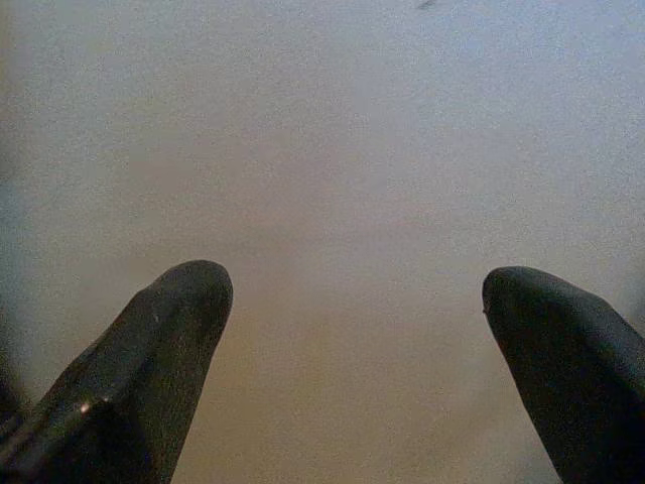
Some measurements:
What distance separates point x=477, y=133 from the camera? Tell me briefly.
The camera sees point x=477, y=133 at a depth of 0.297 metres.
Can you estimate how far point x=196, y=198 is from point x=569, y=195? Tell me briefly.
distance from point x=569, y=195 to point x=196, y=198 is roughly 0.298 metres
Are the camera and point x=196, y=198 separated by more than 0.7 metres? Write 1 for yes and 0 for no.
0
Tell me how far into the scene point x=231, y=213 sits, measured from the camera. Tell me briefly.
Along the camera's viewing axis, point x=231, y=213 is 0.304 metres out.
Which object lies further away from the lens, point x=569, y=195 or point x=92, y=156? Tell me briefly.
Given point x=569, y=195 and point x=92, y=156, the farther one from the lens is point x=569, y=195.
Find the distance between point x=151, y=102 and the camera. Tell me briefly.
Looking through the camera, point x=151, y=102 is about 0.252 metres away.
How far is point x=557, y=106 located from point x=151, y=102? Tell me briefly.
Measured in 3D, the distance from point x=557, y=106 to point x=151, y=102 is 0.277 metres.
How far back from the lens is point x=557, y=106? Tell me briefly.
The distance from the camera to point x=557, y=106 is 0.292 metres.
